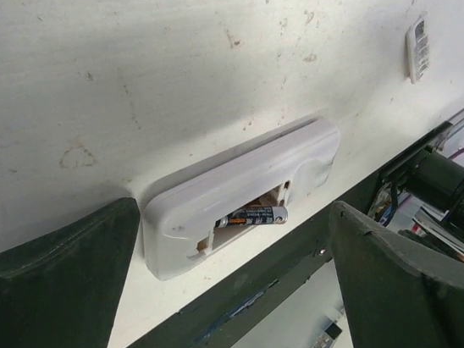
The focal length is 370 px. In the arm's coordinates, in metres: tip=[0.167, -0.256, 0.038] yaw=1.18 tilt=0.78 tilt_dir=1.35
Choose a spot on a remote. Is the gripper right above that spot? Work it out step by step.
Remote: pixel (244, 179)
Where the gripper would land: (202, 181)
Offset right in the picture ≈ 0.019 m
Offset up in the picture ≈ -0.009 m
Picture right, in the arm's axes = (cos(yaw), sin(yaw)) = (cos(1.18), sin(1.18)) = (0.381, 0.925)
Picture up, in the arm's axes = (-sin(yaw), cos(yaw)) = (-0.925, 0.381)
Move = offset right × picture right + offset up × picture up = 0.019 × (0.381, 0.925) + (-0.009) × (-0.925, 0.381) = (0.016, 0.014) m
New position = tip + move = (0.167, -0.256) + (0.016, 0.014) = (0.183, -0.242) m
Length of the move = √(0.016² + 0.014²) = 0.021 m
Lined up (within 0.02 m)? 0.021 ≥ 0.02, so no
